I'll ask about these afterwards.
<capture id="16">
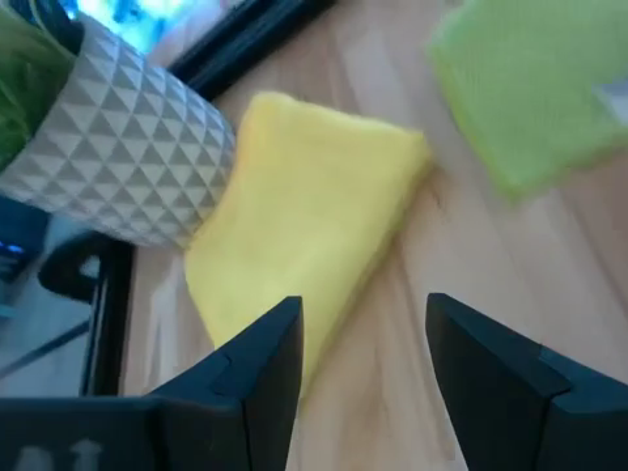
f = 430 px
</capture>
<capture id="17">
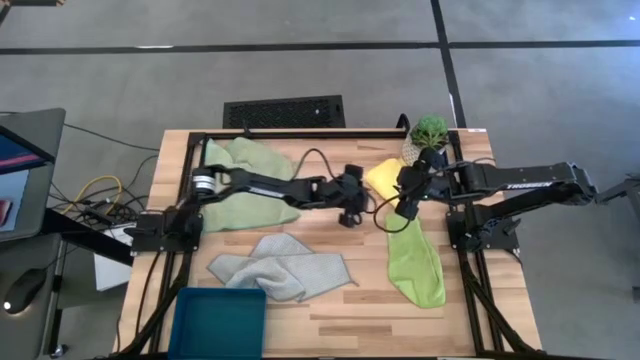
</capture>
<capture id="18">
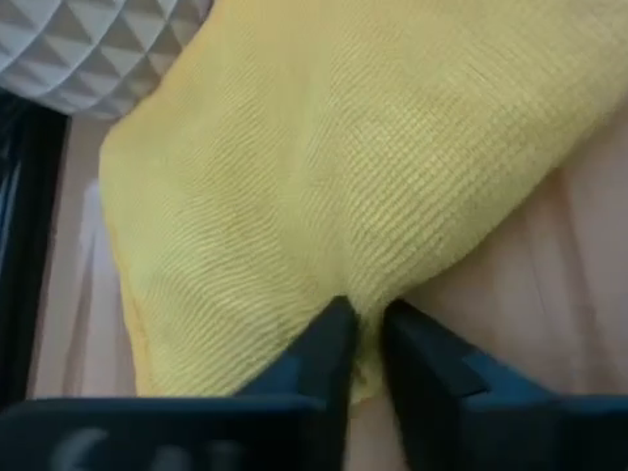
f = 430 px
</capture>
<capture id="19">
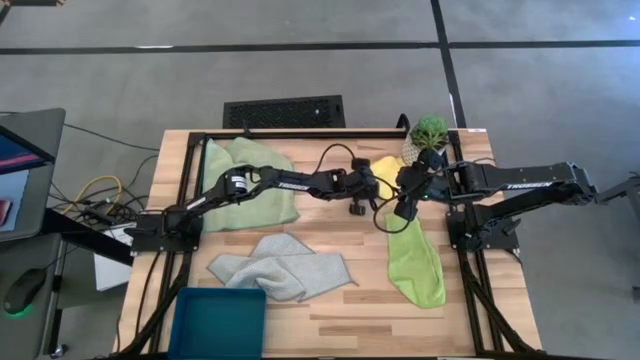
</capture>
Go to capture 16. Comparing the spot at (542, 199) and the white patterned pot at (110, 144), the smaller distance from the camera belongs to the spot at (542, 199).
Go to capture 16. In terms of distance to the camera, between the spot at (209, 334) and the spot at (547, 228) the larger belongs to the spot at (209, 334).
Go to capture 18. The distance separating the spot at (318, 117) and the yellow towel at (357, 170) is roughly 27 mm.
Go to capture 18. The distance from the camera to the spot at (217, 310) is 125 mm.
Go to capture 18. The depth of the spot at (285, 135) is 136 mm.
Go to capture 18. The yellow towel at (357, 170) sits 102 mm from the camera.
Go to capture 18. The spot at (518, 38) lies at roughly 94 mm from the camera.
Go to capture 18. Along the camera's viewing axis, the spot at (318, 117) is 120 mm out.
